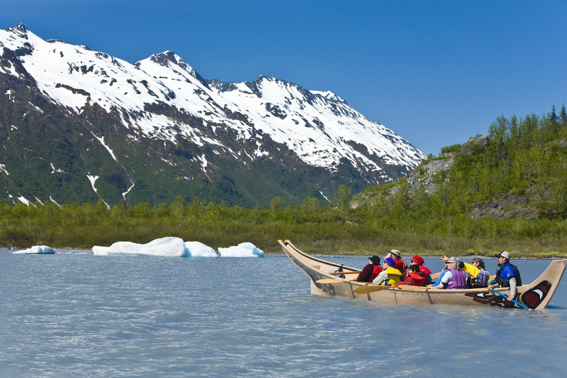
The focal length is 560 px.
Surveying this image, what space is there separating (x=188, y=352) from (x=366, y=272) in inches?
461

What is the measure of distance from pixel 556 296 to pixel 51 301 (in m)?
24.6

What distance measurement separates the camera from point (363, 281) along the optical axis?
24.9 metres

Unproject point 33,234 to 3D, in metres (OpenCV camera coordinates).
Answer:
(-33.96, 6.14, 75.80)

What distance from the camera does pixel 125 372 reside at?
42.2 feet

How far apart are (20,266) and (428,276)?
33.8 meters

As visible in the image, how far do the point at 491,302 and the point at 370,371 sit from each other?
1102 cm

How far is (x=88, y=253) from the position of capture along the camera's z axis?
65767 millimetres

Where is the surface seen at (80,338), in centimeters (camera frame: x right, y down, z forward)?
(-602, 444, 1652)

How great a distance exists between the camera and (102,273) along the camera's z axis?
39845 mm

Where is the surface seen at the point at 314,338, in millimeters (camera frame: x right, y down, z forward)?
(944, 4598, 17180)

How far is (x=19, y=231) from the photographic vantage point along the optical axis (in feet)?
249

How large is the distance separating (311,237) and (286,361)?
6275 cm

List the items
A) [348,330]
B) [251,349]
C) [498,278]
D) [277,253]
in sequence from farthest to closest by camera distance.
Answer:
[277,253] > [498,278] > [348,330] > [251,349]

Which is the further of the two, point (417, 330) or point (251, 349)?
point (417, 330)

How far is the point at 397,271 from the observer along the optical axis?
24.2 meters

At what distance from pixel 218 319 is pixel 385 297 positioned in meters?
7.89

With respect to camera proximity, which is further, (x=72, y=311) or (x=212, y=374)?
(x=72, y=311)

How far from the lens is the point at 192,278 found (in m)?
37.1

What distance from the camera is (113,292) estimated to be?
92.3ft

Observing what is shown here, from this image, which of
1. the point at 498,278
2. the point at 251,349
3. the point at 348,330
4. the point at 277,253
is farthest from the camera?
the point at 277,253

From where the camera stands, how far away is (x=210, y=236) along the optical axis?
7918cm

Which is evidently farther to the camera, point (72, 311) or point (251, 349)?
point (72, 311)
